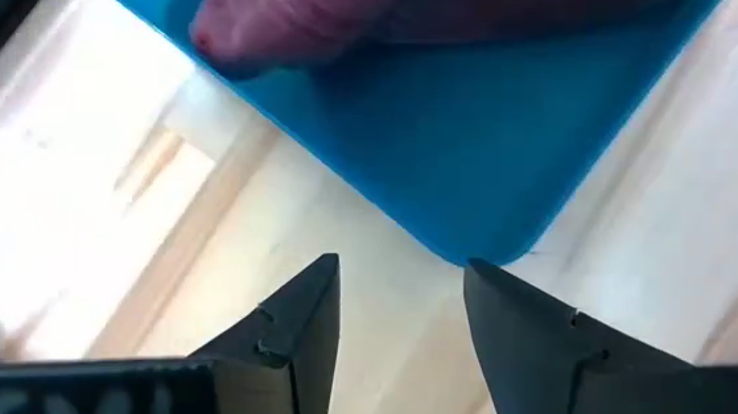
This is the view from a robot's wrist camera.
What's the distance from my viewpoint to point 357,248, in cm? 19.5 cm, roughly.
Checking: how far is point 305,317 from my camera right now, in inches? 2.8 in, roughly.
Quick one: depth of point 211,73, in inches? That's 9.0 in.
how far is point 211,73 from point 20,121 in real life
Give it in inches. Just about 5.2 in.
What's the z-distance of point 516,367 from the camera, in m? Roughly 0.078 m.
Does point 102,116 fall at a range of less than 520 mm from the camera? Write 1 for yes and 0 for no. 1
